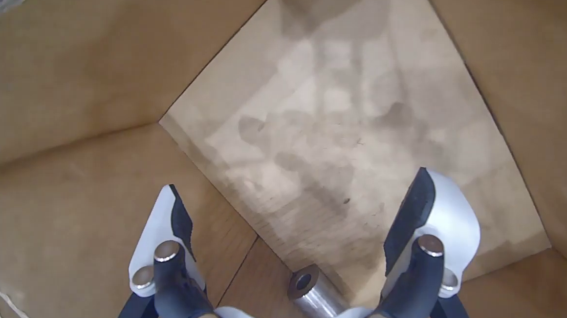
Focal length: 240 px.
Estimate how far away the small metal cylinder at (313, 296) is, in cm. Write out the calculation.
True span ≈ 3.6 cm
Opposite edges: (298, 308), (331, 282)
Span in pixels = √((331 − 298)² + (308 − 282)²) = 42 px
Depth = focal length × true span ÷ span in pixels = 240 × 3.6 ÷ 42 = 20.6 cm
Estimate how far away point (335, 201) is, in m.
0.209
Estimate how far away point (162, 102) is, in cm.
18.8
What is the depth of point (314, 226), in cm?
22.1
